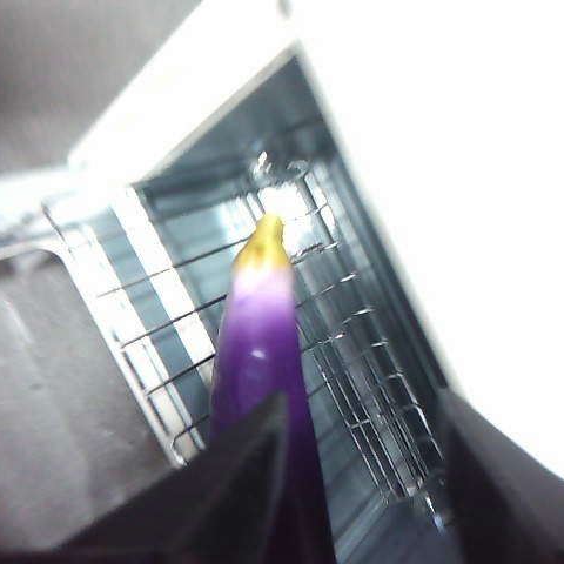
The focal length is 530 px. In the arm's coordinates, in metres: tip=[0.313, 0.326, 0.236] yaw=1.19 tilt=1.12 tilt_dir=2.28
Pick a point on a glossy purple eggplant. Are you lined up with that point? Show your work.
Glossy purple eggplant: pixel (259, 357)
Spot straight below the gripper: (52, 508)
Offset right in the picture ≈ 0.028 m
Offset up in the picture ≈ 0.050 m
Picture right, in the arm's axes = (cos(yaw), sin(yaw)) = (cos(1.19), sin(1.19)) = (0.372, 0.928)
Picture up, in the arm's axes = (-sin(yaw), cos(yaw)) = (-0.928, 0.372)
Move = offset right × picture right + offset up × picture up = 0.028 × (0.372, 0.928) + 0.050 × (-0.928, 0.372) = (-0.036, 0.045) m
New position = tip + move = (0.313, 0.326) + (-0.036, 0.045) = (0.277, 0.371) m
Length of the move = √((-0.036)² + 0.045²) = 0.058 m
Lined up (within 0.02 m)? 0.058 ≥ 0.02, so no
